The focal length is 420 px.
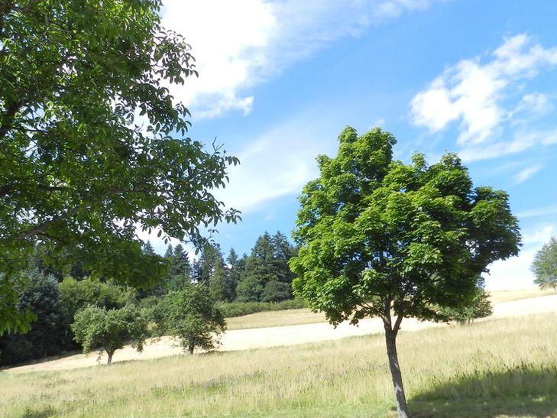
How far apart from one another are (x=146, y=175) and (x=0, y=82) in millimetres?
2083

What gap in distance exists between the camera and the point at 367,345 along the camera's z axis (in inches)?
1128

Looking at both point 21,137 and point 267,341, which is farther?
point 267,341

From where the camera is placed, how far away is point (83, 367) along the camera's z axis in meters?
41.1

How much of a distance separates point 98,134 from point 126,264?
2.00 metres

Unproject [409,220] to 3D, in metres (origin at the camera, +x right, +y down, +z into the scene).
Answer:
(3.29, 0.29, 10.79)

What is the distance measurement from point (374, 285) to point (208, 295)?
35126mm

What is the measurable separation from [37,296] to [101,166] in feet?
207

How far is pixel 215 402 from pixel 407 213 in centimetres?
1094

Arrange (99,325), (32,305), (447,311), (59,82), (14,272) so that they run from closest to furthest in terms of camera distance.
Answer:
(59,82) → (14,272) → (447,311) → (99,325) → (32,305)

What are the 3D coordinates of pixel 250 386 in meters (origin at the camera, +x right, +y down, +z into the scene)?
(-1.23, 7.57, 18.08)

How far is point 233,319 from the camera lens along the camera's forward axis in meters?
73.9

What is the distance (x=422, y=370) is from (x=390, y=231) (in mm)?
8245

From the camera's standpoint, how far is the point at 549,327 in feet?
76.5

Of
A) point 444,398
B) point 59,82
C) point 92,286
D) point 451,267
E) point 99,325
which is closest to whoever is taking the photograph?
point 59,82

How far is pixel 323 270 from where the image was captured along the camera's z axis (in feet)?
36.6

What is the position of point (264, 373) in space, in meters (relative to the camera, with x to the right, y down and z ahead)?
(-0.72, 8.37, 21.61)

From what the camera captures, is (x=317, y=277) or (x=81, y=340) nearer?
(x=317, y=277)

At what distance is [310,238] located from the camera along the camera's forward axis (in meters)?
12.8

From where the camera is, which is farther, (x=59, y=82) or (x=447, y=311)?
(x=447, y=311)

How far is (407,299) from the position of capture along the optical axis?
12628 mm

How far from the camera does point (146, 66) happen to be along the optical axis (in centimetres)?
600

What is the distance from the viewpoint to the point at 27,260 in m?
6.55
